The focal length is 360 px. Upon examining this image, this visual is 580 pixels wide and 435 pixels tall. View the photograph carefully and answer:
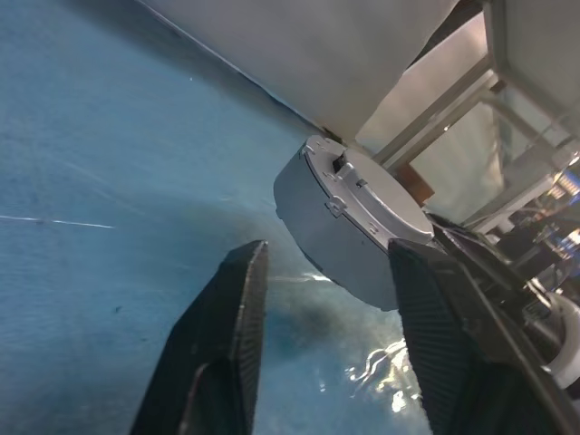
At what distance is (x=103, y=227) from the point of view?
155 mm

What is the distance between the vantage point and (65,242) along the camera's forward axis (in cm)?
13.6

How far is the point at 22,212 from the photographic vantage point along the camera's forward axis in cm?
13.2

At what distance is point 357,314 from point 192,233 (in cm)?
15.1

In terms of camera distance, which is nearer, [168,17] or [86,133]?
[86,133]

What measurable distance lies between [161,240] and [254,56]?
47.5cm

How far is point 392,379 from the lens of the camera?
25.0 cm

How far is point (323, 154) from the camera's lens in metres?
0.18

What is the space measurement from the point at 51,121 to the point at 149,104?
0.10 meters

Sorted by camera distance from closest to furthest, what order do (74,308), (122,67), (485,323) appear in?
(485,323) → (74,308) → (122,67)

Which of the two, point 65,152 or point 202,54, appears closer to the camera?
point 65,152

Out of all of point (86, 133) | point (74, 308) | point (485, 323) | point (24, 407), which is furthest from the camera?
point (86, 133)

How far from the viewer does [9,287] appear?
11.0 centimetres

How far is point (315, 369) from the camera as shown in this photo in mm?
195

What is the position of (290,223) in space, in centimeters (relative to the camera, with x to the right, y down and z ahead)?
(0.0, 0.1, 16.5)

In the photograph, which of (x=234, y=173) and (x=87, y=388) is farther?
(x=234, y=173)

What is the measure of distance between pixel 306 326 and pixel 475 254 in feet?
0.34

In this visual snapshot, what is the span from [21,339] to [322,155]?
140mm

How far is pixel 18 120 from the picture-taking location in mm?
164

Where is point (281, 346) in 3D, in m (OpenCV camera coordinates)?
(-0.005, 0.065, 0.185)

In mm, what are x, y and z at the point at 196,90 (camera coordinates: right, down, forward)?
(-100, -140, 379)

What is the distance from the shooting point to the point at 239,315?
6.8cm

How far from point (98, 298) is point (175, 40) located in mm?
428
